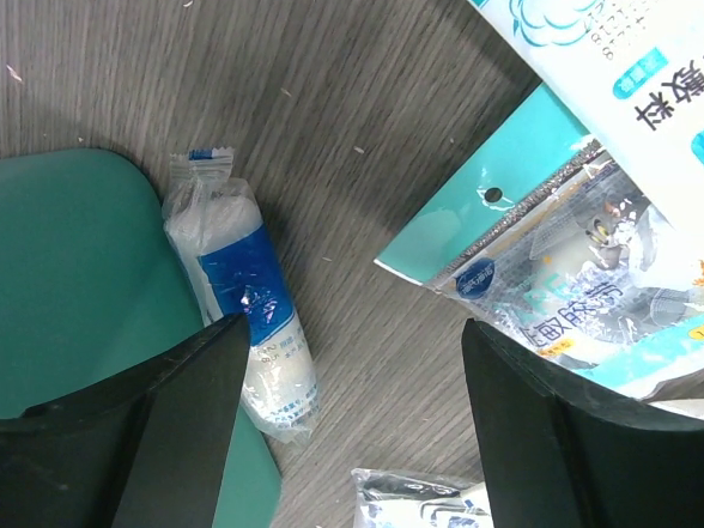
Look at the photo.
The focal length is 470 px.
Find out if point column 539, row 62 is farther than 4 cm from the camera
Yes
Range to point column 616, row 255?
12.3 cm
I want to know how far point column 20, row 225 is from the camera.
12.7 cm
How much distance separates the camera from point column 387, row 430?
21.0 cm
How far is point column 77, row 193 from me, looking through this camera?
14.4 cm
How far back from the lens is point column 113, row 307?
14.7 cm
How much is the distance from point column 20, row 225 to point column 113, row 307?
3.4 cm
